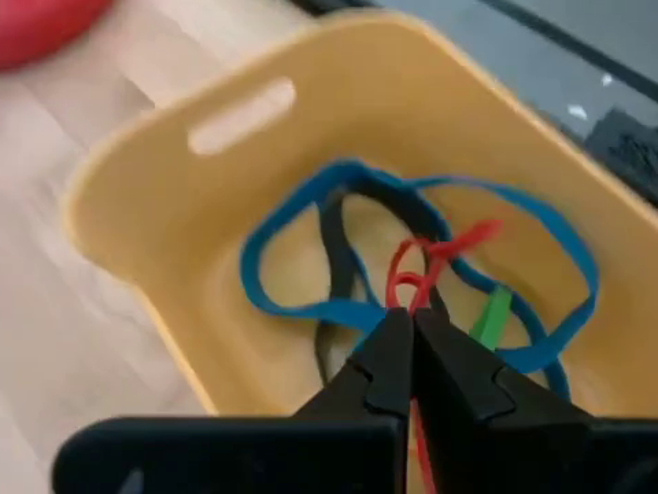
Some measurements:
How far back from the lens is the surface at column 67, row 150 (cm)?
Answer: 26 cm
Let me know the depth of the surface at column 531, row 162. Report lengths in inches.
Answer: 6 in
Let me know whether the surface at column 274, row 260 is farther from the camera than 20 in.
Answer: no
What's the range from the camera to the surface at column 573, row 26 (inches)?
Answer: 54 in
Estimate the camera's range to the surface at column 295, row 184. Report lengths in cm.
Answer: 21 cm
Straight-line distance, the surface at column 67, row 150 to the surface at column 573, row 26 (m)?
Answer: 1.61 m
